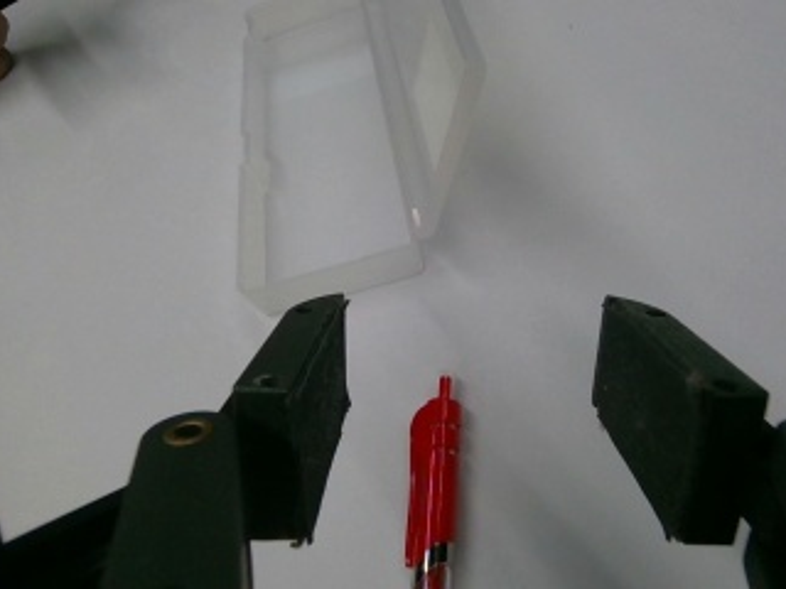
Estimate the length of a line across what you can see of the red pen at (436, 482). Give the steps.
True size ≈ 1.4 cm
Edges: (411, 481), (455, 483)
Size in pixels = √((455 − 411)² + (483 − 481)²) = 44 px
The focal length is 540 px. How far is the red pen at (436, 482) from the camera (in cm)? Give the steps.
Depth = focal length × true size / size in pixels = 540 × 1.4 / 44 = 17.2 cm
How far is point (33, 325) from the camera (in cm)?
24.9
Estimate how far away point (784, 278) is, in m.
0.180
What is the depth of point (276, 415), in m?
0.070
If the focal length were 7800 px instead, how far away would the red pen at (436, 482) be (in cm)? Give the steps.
Depth = focal length × true size / size in pixels = 7800 × 1.4 / 44 = 248.2 cm
